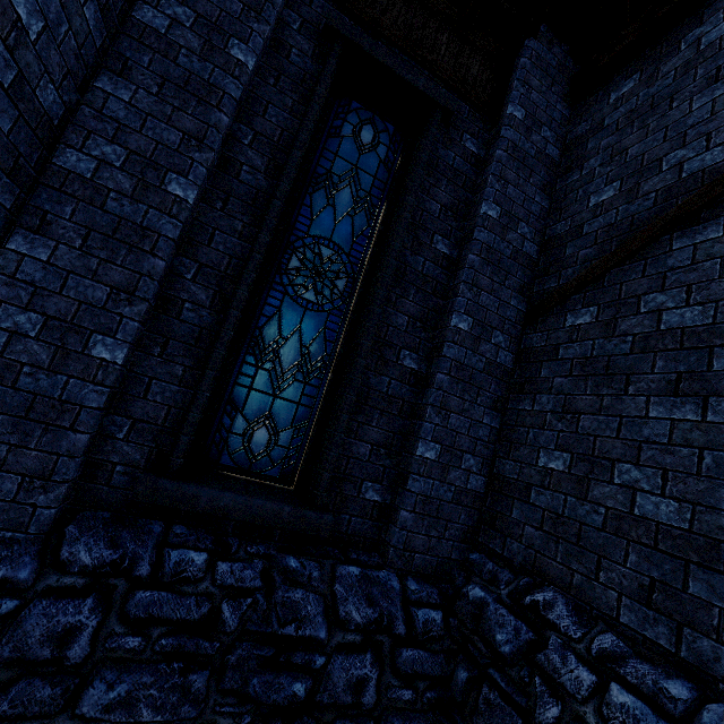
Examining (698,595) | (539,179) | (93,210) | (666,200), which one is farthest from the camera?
(539,179)

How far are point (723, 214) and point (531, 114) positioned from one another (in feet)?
9.29

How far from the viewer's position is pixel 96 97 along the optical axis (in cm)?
292

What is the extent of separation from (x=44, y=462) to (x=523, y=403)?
4459 mm

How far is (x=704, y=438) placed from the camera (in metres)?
2.59

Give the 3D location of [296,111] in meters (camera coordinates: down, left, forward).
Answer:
(-2.67, 0.69, 3.86)

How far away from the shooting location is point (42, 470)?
2.62 meters

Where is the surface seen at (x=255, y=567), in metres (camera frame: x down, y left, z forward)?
(1.80, 0.94, 3.17)

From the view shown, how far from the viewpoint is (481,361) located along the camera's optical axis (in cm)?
419

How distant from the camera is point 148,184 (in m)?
3.02

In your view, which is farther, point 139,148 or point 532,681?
point 139,148

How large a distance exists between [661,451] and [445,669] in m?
2.55

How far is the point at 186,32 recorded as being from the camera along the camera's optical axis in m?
3.21

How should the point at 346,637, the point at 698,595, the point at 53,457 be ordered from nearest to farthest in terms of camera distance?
the point at 698,595 < the point at 53,457 < the point at 346,637

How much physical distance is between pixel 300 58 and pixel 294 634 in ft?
18.3

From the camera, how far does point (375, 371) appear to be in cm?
399

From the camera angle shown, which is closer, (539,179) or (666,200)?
(666,200)

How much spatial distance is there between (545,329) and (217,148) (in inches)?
156

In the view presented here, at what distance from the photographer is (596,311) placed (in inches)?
147

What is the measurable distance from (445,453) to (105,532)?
10.3 ft

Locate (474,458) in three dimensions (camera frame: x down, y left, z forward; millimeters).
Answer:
(1084, -1262, 4059)

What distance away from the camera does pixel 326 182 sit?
4246 millimetres

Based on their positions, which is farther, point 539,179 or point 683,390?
point 539,179
